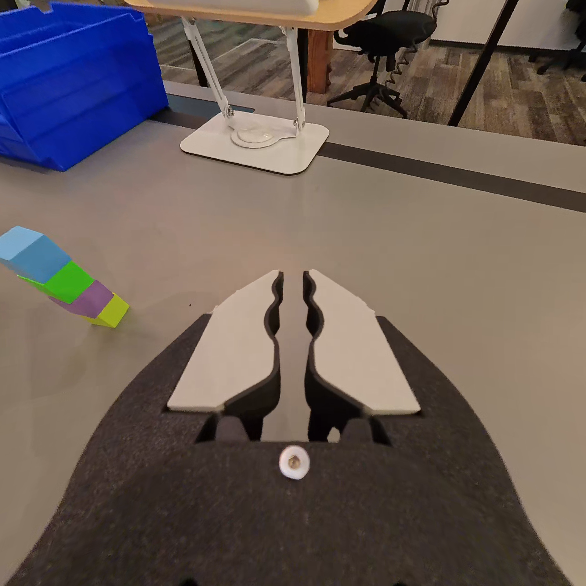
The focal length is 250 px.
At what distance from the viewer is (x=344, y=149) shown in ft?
1.348

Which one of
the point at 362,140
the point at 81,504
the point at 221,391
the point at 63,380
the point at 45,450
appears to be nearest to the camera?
the point at 81,504

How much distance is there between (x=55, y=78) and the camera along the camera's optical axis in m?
0.329

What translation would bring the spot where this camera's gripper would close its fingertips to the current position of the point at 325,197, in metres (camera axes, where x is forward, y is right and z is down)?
(0.199, 0.044, -0.122)

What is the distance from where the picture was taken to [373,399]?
6.5 centimetres

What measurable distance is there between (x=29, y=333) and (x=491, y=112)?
3128mm

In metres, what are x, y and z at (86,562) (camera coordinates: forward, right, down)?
(0.038, -0.032, 0.041)

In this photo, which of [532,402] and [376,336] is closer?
[376,336]

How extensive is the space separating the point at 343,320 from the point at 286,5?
1.134 feet

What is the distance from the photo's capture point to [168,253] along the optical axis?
28.7cm

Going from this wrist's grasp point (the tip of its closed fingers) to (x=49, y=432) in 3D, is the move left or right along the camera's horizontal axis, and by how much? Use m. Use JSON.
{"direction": "left", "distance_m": 0.186}

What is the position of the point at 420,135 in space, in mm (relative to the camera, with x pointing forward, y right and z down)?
(432, 224, -278)

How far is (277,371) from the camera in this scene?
0.074 metres

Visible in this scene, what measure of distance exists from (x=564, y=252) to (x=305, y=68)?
1.988 meters

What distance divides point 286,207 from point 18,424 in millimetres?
328

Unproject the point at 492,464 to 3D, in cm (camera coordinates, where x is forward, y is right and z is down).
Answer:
(5.3, 4.3, 3.7)

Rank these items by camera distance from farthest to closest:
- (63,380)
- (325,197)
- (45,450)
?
(325,197), (63,380), (45,450)

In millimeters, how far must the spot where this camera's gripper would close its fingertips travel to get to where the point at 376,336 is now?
70

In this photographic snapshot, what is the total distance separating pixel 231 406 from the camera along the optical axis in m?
0.064

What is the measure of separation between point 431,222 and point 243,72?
341.5cm

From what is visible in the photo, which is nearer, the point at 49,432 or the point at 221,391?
the point at 221,391

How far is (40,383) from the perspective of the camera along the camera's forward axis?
0.207 meters

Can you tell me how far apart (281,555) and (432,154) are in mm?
499

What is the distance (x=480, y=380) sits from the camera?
205 millimetres

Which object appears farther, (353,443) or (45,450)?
(45,450)

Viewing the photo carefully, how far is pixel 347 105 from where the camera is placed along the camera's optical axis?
7.176 feet

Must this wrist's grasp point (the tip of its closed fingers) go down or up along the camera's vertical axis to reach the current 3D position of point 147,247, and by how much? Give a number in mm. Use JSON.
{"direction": "up", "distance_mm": 44}
